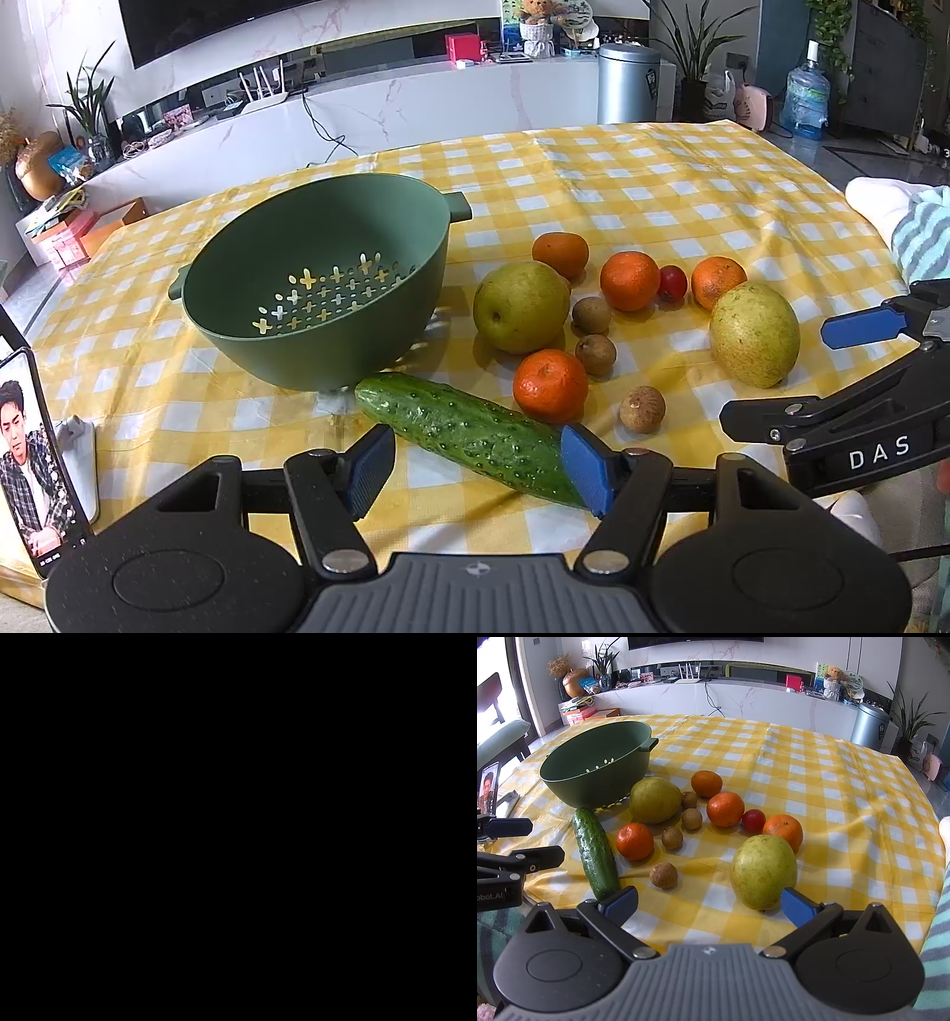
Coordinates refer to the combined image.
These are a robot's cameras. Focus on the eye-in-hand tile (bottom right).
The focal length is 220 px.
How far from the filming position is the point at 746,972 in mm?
47

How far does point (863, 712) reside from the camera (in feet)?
3.436

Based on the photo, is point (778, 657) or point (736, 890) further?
point (778, 657)

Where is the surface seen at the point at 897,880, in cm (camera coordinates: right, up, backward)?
(24.9, -5.9, -21.1)

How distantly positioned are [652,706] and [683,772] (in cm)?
171.2

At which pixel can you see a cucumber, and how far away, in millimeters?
[596,854], 212 millimeters

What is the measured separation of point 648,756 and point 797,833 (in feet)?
0.771

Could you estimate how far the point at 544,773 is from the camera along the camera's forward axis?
0.890 ft

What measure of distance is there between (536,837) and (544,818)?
1.68 inches

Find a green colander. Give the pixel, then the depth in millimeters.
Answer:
(595,773), 239 millimeters

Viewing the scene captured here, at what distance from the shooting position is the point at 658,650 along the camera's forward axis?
1435 millimetres

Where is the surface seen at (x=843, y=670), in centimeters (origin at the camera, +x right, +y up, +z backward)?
(106.3, 131.2, -114.2)

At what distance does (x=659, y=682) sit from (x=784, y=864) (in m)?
2.029

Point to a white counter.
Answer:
[743, 698]

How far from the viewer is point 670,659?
1.501 m

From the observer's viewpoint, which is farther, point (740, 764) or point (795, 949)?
point (740, 764)

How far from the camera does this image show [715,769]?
369 millimetres

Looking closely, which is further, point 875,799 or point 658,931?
point 875,799

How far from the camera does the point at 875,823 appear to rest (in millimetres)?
271

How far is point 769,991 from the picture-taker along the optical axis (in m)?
0.040
